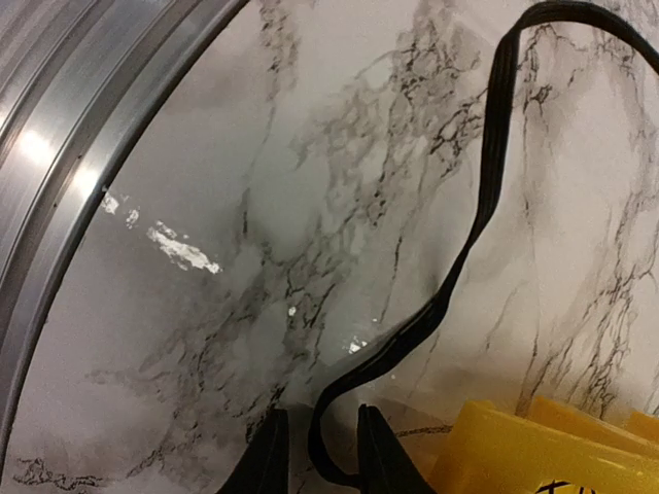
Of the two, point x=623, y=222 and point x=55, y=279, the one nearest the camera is point x=55, y=279.
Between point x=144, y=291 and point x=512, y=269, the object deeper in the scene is point x=512, y=269.
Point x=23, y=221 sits 8 cm from the camera.
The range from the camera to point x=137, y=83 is 9 cm.
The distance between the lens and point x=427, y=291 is 10 cm.
